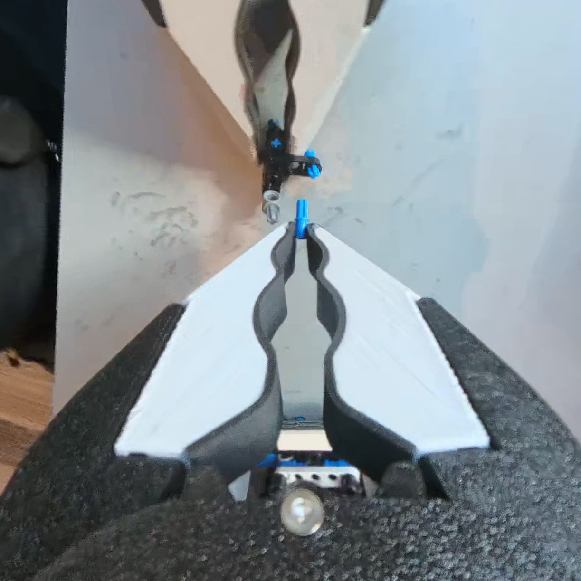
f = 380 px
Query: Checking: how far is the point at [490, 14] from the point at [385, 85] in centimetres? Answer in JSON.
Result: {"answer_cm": 4.6}
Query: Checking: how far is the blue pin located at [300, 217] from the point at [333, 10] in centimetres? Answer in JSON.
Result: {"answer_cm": 6.7}
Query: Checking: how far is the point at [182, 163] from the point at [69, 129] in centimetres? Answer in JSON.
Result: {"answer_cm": 6.3}
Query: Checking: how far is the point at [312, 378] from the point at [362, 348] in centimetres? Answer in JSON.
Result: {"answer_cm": 11.2}
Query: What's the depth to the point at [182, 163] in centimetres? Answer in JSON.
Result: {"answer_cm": 18.3}
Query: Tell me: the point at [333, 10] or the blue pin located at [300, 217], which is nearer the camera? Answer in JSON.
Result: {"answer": "point at [333, 10]"}
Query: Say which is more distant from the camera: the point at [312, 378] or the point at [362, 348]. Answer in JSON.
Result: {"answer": "point at [312, 378]"}
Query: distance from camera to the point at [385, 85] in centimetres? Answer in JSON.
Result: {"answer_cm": 15.4}
